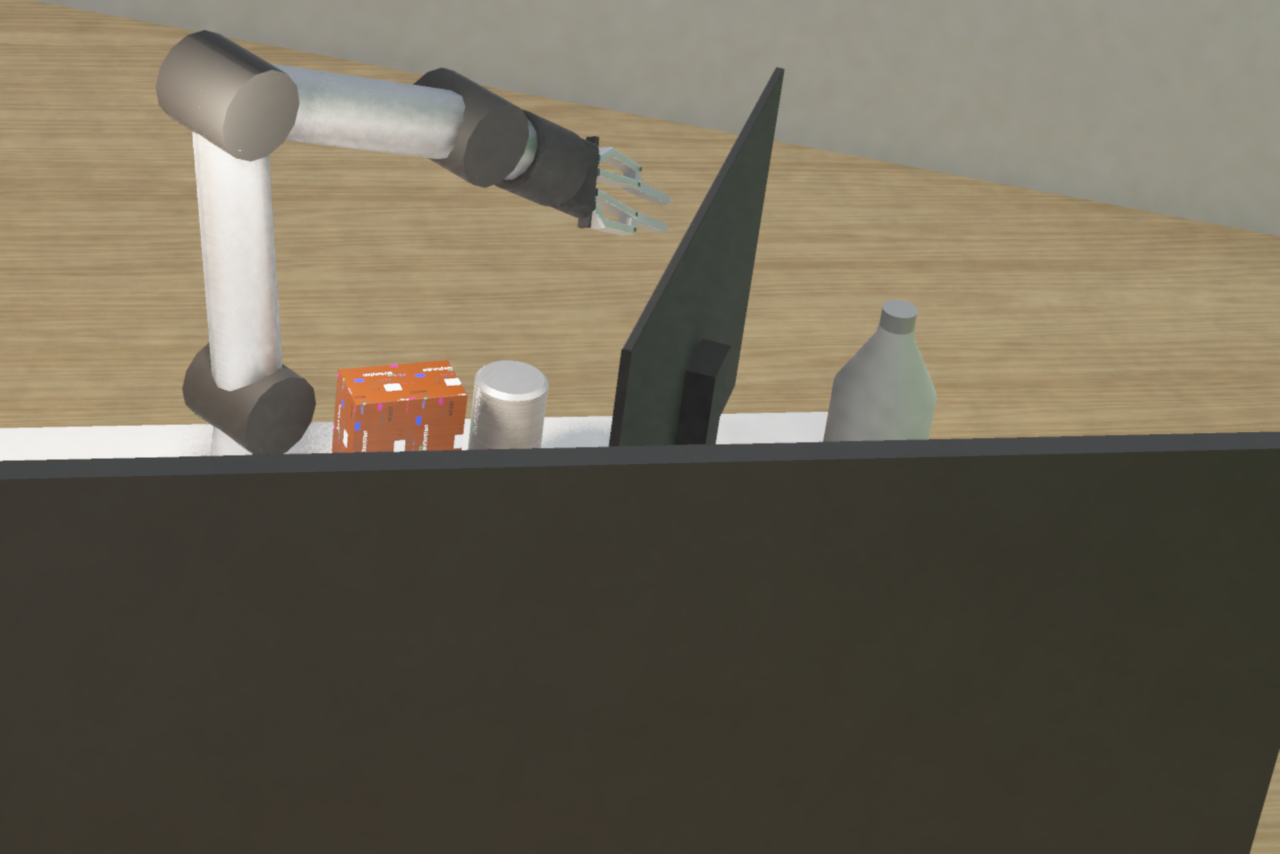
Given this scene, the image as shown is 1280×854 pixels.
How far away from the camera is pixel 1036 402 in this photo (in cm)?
465.3

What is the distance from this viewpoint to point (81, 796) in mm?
1911

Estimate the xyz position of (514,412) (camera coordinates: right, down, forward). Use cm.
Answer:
(-11.1, -1.3, 273.7)

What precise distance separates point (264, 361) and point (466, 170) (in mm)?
245

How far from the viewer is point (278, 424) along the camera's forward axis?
2.638m

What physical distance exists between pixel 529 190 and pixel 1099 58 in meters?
2.523

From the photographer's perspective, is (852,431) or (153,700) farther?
(852,431)

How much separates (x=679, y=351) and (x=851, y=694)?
508 millimetres

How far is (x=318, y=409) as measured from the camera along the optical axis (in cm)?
439.9

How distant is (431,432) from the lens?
2.646 metres

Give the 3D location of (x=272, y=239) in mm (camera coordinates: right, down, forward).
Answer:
(-304, -155, 2553)

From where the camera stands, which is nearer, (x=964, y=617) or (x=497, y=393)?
(x=964, y=617)

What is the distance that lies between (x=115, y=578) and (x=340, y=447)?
83.9 cm

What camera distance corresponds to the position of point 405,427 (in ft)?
8.640

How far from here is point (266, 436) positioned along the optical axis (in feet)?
8.641

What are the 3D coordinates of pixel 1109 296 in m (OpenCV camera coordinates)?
(0.756, -0.210, 4.964)

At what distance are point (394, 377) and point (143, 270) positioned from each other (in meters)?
2.107

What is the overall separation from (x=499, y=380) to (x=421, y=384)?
124mm

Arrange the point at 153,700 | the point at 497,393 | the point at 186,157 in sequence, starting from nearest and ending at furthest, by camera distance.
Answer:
the point at 153,700 < the point at 497,393 < the point at 186,157

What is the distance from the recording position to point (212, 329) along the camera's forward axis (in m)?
2.595

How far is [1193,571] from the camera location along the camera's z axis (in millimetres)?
2012

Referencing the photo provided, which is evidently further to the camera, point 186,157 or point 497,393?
point 186,157

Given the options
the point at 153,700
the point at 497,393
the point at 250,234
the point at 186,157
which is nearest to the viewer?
the point at 153,700
